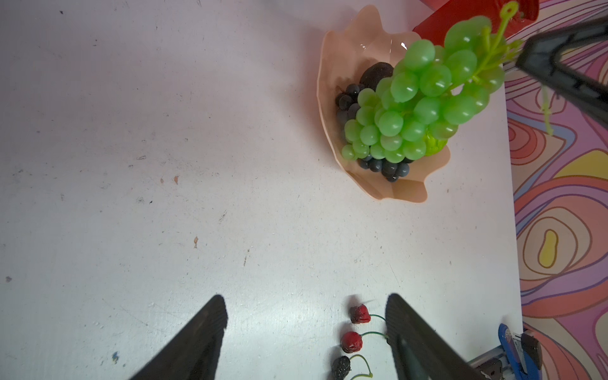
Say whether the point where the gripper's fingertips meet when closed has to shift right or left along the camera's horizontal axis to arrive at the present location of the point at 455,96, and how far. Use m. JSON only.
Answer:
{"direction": "right", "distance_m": 0.105}

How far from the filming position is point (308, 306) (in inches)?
10.92

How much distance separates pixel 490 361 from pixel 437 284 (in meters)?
0.24

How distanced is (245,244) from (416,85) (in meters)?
0.22

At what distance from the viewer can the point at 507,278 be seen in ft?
1.75

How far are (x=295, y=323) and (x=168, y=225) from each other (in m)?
0.18

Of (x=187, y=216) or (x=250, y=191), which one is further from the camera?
(x=250, y=191)

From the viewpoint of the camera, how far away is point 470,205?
1.581 feet

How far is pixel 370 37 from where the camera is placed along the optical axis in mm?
298

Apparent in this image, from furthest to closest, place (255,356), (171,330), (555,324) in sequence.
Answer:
(555,324) > (255,356) > (171,330)

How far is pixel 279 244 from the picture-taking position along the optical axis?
26.6 cm

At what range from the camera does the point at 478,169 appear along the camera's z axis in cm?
51.1

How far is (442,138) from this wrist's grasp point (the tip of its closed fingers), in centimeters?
15.8

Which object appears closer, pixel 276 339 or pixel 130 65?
pixel 130 65

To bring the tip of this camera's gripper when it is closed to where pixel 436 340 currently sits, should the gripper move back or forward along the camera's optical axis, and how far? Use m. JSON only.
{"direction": "back", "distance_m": 0.026}

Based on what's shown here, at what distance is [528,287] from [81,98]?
38.33 inches

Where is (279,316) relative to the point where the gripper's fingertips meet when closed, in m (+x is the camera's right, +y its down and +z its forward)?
(-0.030, 0.097, 0.165)

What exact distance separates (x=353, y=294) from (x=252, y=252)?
0.17 m

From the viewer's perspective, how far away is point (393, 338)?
87 mm

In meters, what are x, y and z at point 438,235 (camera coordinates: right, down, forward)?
(0.260, 0.089, 0.417)

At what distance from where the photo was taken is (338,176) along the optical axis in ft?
1.04

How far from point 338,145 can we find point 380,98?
0.09m

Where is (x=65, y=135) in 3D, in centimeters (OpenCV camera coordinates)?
(-20.8, -4.2, 18.4)

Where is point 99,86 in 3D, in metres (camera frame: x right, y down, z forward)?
(-0.191, -0.087, 0.197)

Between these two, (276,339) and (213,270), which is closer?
(213,270)

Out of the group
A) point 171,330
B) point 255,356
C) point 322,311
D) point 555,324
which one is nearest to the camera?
point 171,330

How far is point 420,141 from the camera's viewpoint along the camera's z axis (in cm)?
18.0
